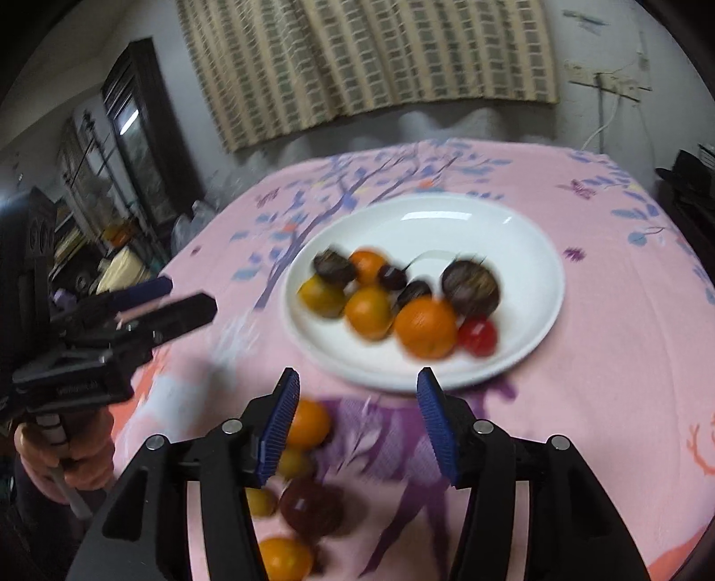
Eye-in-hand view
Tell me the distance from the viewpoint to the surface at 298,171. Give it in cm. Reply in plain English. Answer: The surface at 298,171 lies at roughly 62.3 cm from the camera.
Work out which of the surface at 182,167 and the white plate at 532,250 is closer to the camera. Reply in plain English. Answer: Looking at the surface at 182,167 and the white plate at 532,250, the camera sits closer to the white plate at 532,250.
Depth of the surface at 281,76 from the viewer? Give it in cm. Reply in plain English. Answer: Seen from the camera, the surface at 281,76 lies at a depth of 71.9 cm.
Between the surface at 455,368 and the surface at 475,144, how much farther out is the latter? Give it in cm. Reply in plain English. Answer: The additional distance from the camera to the surface at 475,144, beyond the surface at 455,368, is 31.4 cm.
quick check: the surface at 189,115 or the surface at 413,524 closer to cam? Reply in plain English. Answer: Between the surface at 189,115 and the surface at 413,524, the one closer to the camera is the surface at 413,524.
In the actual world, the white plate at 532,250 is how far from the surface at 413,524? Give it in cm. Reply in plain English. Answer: The actual distance between the white plate at 532,250 and the surface at 413,524 is close to 24.3 cm.
